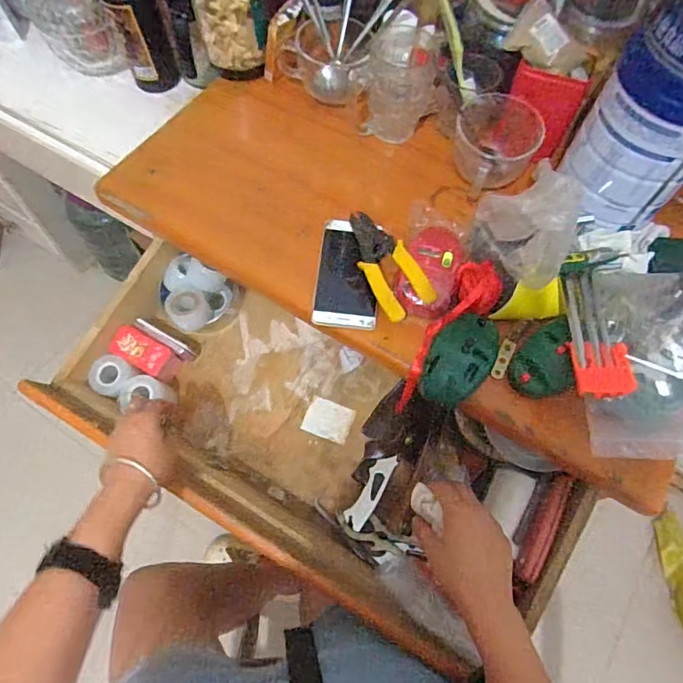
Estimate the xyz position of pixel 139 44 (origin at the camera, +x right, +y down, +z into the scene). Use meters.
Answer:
(-0.285, -0.418, 0.691)

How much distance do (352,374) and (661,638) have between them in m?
0.993

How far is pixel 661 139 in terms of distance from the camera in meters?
0.449

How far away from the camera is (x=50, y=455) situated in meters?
1.503

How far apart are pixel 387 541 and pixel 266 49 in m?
0.659

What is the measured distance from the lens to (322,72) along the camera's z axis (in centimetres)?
64.8

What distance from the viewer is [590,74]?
0.569 metres

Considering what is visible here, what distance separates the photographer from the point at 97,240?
4.352 ft

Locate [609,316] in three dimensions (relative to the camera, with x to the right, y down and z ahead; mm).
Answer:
(268, -25, 492)

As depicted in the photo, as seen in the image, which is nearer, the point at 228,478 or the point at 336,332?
the point at 336,332

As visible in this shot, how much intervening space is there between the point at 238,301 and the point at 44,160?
1.564 feet

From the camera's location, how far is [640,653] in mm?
1076

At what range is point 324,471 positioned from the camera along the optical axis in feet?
2.195

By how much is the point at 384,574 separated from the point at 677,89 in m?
0.544

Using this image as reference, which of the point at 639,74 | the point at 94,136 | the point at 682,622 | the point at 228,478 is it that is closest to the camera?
the point at 639,74

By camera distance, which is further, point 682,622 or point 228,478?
point 682,622

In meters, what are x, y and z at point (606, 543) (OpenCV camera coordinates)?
(0.614, 0.469, 1.139)

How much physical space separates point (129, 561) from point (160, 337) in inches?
26.10

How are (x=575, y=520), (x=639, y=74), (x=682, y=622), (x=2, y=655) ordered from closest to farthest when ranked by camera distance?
(x=2, y=655)
(x=639, y=74)
(x=575, y=520)
(x=682, y=622)

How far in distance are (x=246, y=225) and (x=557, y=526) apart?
0.506 metres

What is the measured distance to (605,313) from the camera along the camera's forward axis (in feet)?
1.625

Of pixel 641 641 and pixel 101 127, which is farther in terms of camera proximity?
pixel 641 641

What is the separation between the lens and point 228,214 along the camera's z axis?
615mm
